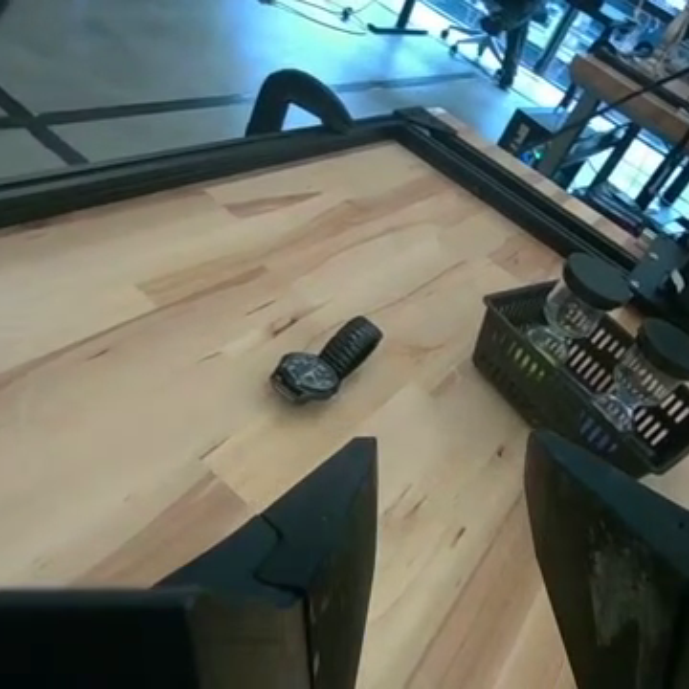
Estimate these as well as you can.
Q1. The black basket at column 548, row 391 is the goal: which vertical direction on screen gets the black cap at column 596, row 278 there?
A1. down

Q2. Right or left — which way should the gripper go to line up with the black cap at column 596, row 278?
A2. right

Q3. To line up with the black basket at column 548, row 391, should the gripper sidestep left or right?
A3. right

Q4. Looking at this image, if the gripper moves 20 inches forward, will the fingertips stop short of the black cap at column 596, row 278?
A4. no

